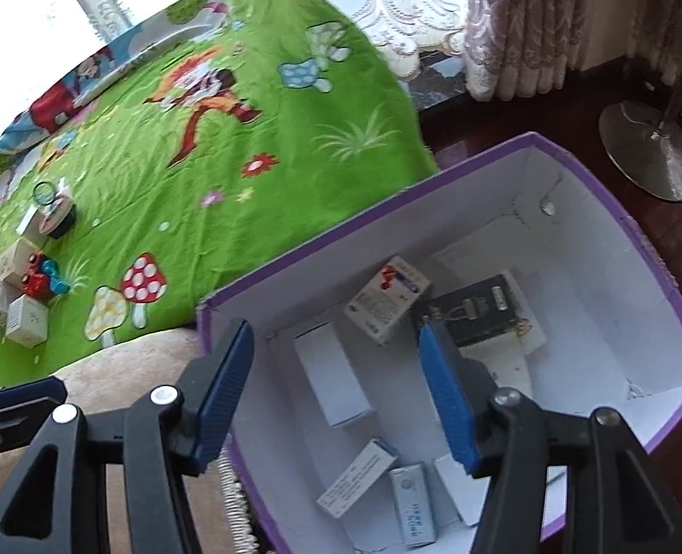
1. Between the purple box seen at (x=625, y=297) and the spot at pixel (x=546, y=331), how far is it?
About 0.084 m
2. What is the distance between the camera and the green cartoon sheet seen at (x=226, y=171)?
About 0.320 m
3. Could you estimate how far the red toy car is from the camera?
About 0.304 m
